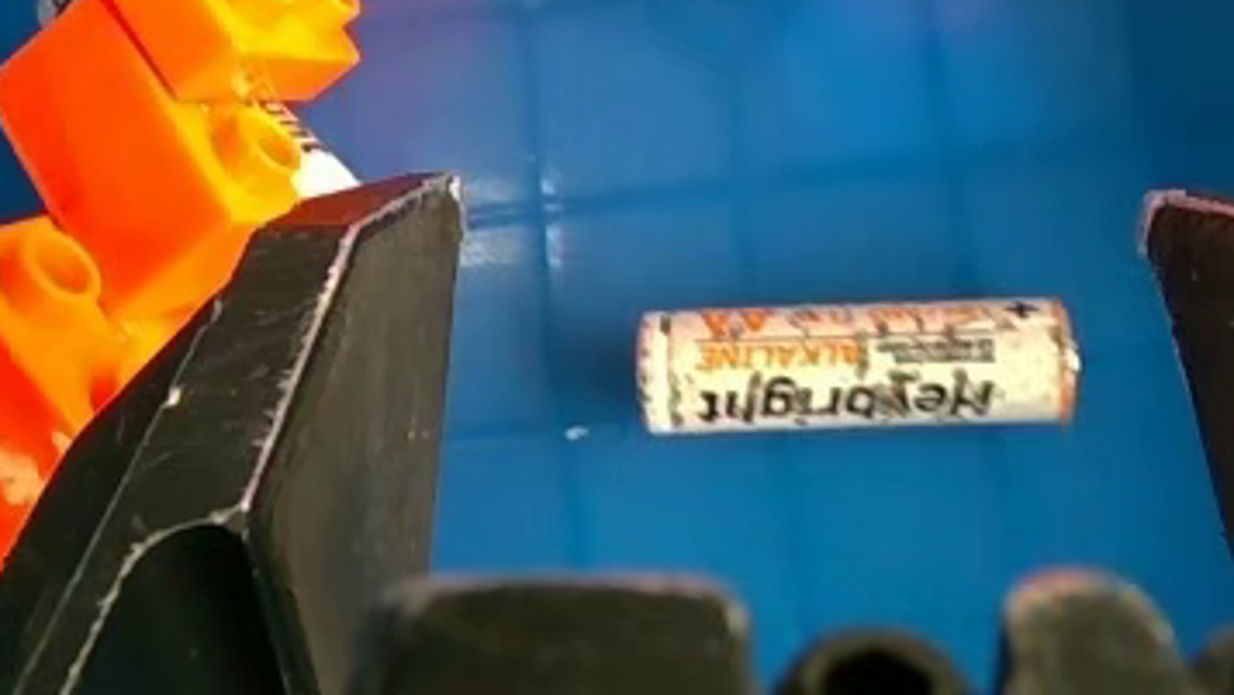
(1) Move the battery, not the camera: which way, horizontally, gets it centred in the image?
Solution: left
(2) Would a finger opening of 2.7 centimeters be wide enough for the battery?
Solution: yes
